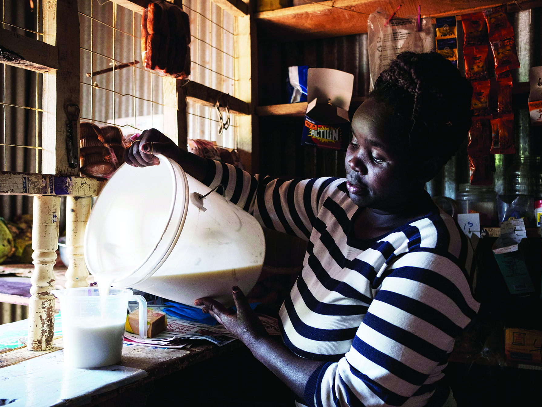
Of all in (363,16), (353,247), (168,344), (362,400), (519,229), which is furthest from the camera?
(363,16)

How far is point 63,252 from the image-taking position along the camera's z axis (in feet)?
9.00

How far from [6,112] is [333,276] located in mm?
3669

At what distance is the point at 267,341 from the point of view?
1.04 metres

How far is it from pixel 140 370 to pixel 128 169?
1.81 ft

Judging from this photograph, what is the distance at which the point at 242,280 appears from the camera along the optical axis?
1.22 metres

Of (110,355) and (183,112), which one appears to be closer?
(110,355)

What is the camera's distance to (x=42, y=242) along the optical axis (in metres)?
1.24

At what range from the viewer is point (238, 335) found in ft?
3.53

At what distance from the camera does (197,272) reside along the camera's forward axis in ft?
3.69

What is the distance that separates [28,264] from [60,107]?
6.52 feet

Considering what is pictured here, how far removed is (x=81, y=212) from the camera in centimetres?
135

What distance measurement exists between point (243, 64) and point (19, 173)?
1249 millimetres

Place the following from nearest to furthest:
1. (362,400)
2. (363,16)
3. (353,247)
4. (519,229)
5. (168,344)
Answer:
(362,400), (353,247), (168,344), (519,229), (363,16)

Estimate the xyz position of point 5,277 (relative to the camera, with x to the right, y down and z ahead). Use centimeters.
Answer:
(-151, 42, 250)

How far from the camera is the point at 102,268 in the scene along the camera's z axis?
1.18 meters

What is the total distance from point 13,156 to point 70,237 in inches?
117

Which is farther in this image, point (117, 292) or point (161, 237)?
point (117, 292)

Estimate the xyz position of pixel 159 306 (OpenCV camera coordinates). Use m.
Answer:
(-0.41, 0.38, 1.61)

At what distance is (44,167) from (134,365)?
607 mm

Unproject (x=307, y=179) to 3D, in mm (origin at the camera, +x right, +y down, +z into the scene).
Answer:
(115, -74, 1387)

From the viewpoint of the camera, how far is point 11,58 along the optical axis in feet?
3.63

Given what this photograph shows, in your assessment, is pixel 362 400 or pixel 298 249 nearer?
pixel 362 400
